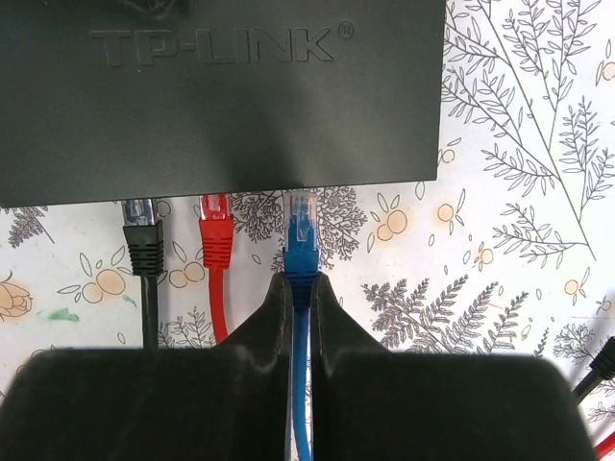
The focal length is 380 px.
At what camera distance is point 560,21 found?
0.526 feet

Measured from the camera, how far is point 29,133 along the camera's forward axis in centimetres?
12.4

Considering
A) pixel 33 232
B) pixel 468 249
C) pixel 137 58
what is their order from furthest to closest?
pixel 468 249 → pixel 33 232 → pixel 137 58

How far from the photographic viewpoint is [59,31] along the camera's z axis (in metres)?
0.12

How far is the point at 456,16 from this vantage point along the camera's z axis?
154 millimetres

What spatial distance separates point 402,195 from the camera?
173 millimetres

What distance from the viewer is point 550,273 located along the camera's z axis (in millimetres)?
196

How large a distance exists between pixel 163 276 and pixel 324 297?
89 millimetres

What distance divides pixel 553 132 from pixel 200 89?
15.8 centimetres

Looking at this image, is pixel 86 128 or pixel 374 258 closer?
pixel 86 128

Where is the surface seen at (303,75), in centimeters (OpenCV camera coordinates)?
(-0.2, -5.5, 13.0)

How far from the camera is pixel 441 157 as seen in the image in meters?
0.17

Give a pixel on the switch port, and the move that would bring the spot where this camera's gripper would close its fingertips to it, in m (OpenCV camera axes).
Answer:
(300, 184), offset (-0.001, -0.038, -0.009)

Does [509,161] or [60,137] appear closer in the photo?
[60,137]

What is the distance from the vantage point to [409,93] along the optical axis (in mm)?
136

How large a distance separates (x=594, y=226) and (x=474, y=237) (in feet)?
0.22

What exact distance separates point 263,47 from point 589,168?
165mm

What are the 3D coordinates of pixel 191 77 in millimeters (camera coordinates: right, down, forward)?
(-39, -52, 125)
